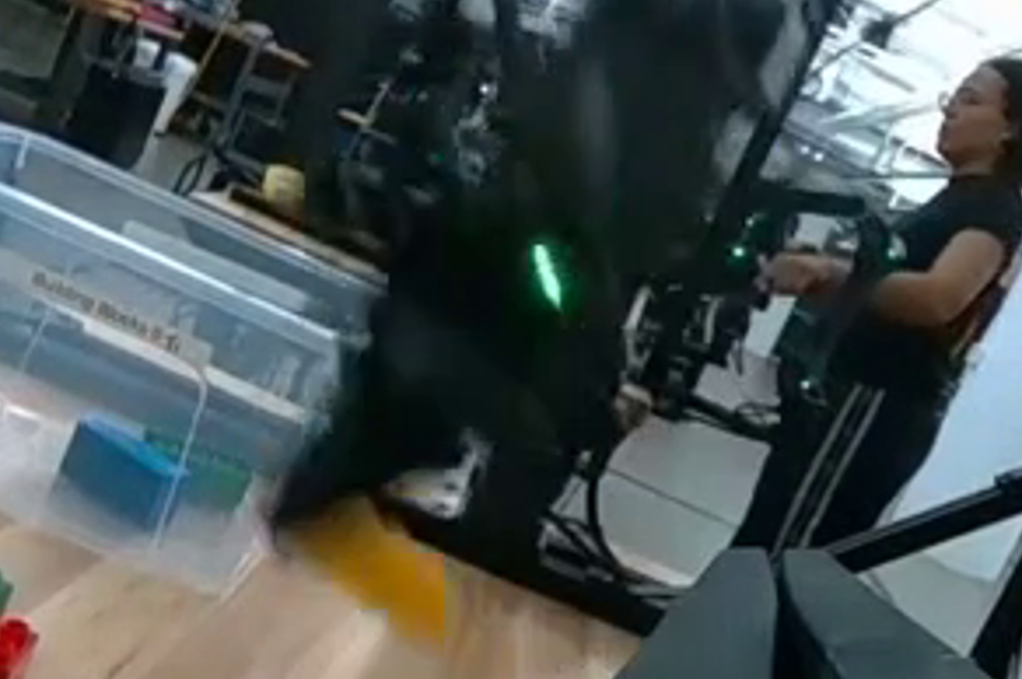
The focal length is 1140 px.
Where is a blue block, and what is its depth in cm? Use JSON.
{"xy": [120, 470], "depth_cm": 53.8}
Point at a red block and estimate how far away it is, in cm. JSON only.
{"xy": [12, 642], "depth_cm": 41.7}
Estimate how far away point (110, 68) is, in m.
4.39
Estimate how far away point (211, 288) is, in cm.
51.7
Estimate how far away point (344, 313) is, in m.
0.67
